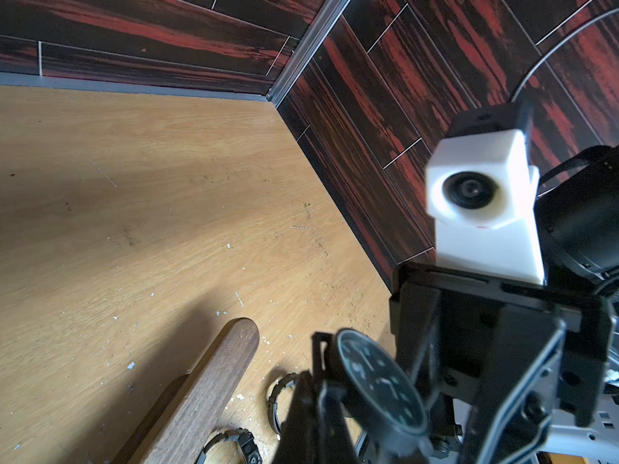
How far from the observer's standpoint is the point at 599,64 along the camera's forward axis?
16.65 inches

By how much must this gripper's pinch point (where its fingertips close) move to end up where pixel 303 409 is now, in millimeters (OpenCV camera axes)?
(-2, -3, -19)

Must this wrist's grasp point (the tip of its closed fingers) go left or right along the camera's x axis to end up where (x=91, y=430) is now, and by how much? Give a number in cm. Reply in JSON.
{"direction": "left", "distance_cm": 22.3}

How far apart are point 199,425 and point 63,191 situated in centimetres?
32.3

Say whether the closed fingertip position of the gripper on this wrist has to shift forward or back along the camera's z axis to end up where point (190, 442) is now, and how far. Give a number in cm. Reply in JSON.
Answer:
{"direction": "forward", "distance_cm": 14.9}

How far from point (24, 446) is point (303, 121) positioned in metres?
0.751

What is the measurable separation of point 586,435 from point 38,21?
2.643ft

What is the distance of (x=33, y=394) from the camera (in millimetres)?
250

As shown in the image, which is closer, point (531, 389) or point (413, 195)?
point (531, 389)

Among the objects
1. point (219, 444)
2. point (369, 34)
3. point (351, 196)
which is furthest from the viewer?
point (351, 196)

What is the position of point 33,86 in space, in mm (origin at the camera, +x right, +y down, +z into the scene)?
(-390, -193, 370)

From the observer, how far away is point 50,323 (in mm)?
279

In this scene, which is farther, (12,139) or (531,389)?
(12,139)

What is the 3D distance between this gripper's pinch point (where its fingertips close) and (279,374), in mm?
363

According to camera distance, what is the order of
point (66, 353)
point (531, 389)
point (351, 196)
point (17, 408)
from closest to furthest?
point (531, 389) < point (17, 408) < point (66, 353) < point (351, 196)

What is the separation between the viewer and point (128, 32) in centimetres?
41.6

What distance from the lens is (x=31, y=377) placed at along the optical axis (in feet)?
0.834

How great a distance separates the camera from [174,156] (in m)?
0.467

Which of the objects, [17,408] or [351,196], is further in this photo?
[351,196]

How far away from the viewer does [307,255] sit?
574mm

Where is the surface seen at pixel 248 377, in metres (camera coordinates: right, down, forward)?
(-0.090, 0.202, 0.383)

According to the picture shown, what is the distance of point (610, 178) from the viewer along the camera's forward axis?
0.140 m

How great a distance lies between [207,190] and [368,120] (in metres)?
0.421

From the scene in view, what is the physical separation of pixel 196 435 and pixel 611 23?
77.0 centimetres

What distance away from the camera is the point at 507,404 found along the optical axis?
0.336ft

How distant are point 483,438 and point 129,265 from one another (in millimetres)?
399

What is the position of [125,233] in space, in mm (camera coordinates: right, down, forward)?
(-257, 2, 363)
